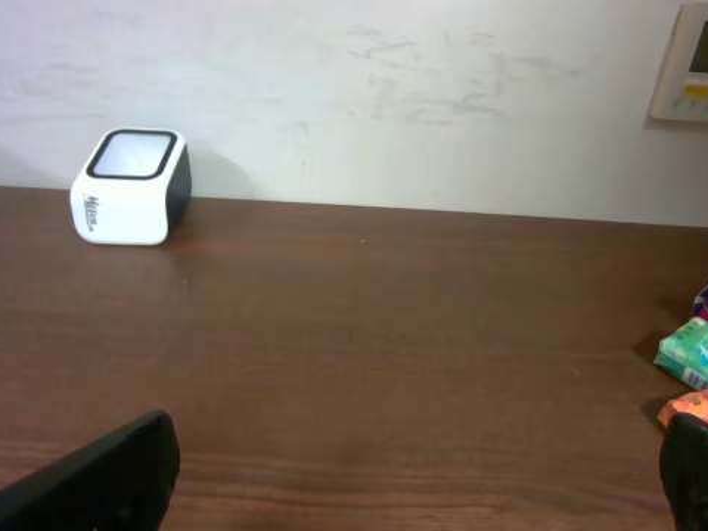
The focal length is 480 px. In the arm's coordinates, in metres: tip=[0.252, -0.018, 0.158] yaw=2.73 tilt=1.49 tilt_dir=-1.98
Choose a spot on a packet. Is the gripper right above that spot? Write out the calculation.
Packet: at (704, 354)
Going straight down, the gripper lands: below the picture
Offset right in the picture ≈ 0.236 m
Offset up in the picture ≈ 0.226 m
Picture right, in the arm's axes = (cos(yaw), sin(yaw)) = (cos(2.73), sin(2.73)) = (-0.916, 0.400)
Picture up, in the arm's axes = (-sin(yaw), cos(yaw)) = (-0.400, -0.916)
Move = offset right × picture right + offset up × picture up = 0.236 × (-0.916, 0.400) + 0.226 × (-0.400, -0.916) = (-0.307, -0.113) m
Goal = tip + move = (0.252, -0.018) + (-0.307, -0.113) = (-0.055, -0.131) m
Distance to move = √((-0.307)² + (-0.113)²) = 0.327 m
Lined up (within 0.02 m)? 0.327 ≥ 0.02, so no
